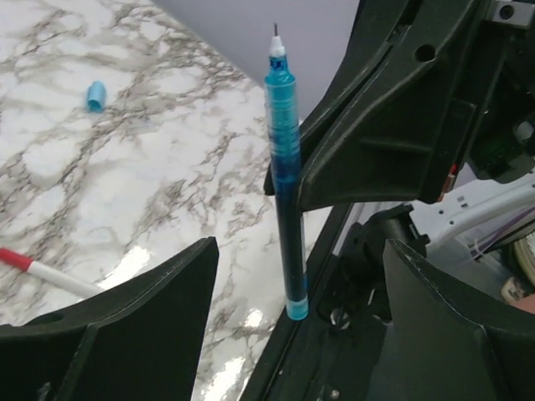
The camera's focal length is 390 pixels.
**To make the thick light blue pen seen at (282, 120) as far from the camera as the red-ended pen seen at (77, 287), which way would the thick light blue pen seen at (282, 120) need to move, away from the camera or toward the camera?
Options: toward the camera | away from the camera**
away from the camera

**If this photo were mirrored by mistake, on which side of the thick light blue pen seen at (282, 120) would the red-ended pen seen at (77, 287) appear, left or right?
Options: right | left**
right

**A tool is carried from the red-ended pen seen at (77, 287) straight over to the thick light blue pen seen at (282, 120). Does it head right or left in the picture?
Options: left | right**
right

